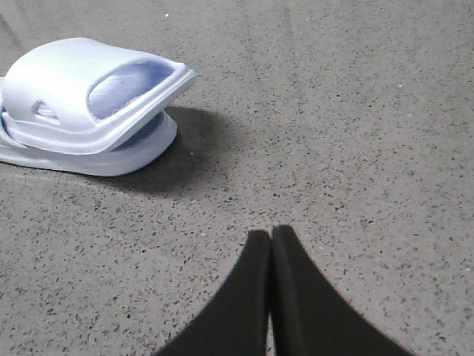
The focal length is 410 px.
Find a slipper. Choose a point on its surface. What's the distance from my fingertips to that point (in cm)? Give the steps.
Where the fingertips would meet: pixel (274, 258), depth ≈ 11.7 cm
Slipper: pixel (82, 100), depth ≈ 26.3 cm
Ahead = object depth - fingertip depth = 26.3 - 11.7 = 14.6 cm
Right of the fingertips ≈ -12.1 cm
Down from the fingertips ≈ -6.1 cm
Total distance = sqrt(ahead^2 + right^2 + down^2) = sqrt(14.6^2 + (-12.1)^2 + (-6.1)^2) = 19.9 cm
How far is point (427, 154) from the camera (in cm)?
28.7
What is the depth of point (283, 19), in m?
0.490
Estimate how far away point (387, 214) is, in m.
0.256
